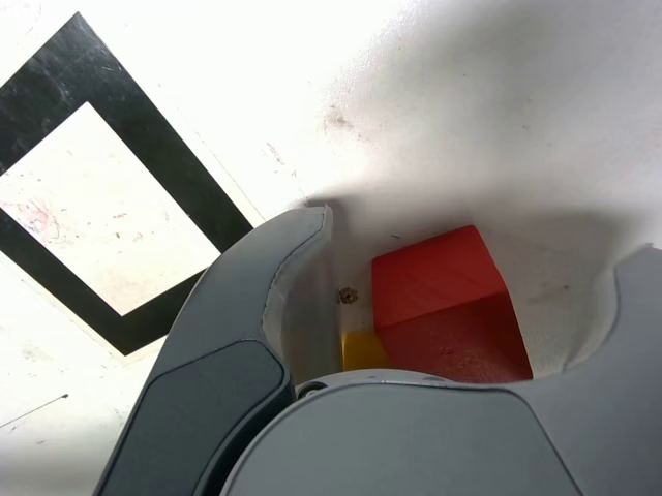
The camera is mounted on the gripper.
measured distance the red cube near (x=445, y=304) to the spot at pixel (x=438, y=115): 6 centimeters
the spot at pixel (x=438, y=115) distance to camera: 13 centimeters
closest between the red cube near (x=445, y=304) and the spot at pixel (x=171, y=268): the red cube near (x=445, y=304)
